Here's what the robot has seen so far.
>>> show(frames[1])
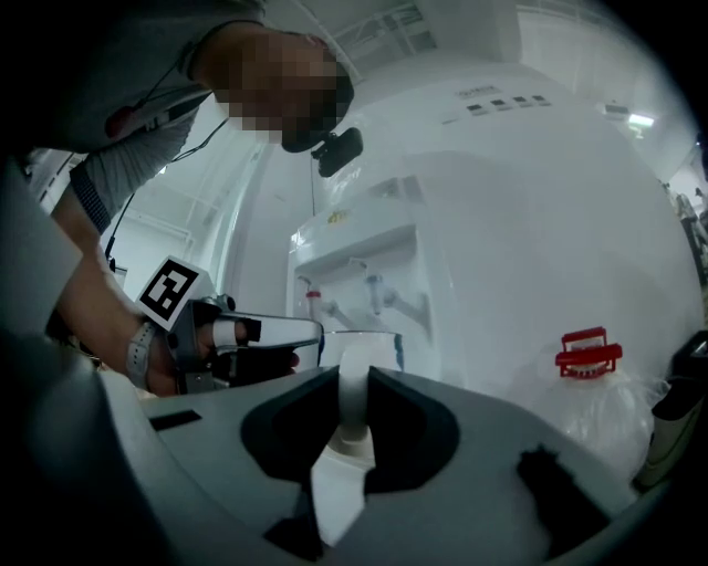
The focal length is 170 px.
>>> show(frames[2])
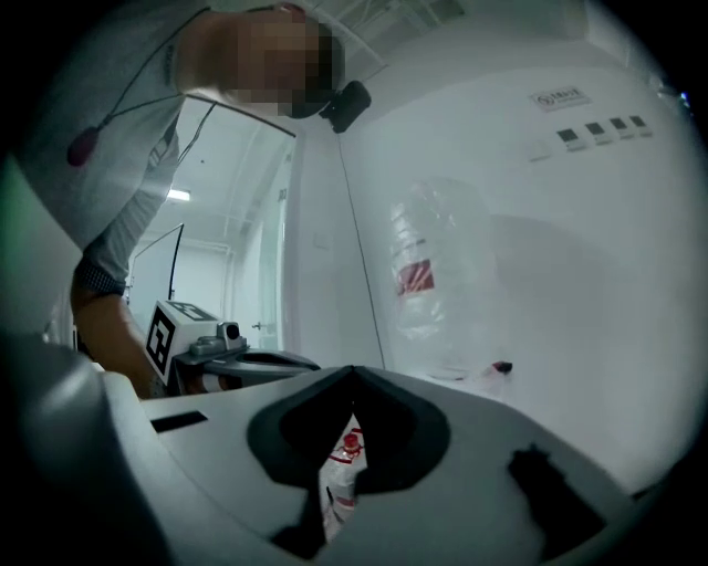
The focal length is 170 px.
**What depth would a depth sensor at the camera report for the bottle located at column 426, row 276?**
29.8 cm

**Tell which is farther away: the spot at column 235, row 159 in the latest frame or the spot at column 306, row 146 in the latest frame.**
the spot at column 235, row 159 in the latest frame

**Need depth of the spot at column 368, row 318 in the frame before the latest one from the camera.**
25.5 cm

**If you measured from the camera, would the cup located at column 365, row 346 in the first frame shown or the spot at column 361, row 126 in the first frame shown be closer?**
the cup located at column 365, row 346 in the first frame shown

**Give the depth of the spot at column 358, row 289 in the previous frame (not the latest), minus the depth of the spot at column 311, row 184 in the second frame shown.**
-63.9 cm

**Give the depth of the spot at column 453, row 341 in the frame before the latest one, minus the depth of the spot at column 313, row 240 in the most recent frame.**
-69.2 cm

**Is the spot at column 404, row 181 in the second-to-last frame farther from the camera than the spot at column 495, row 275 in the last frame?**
no

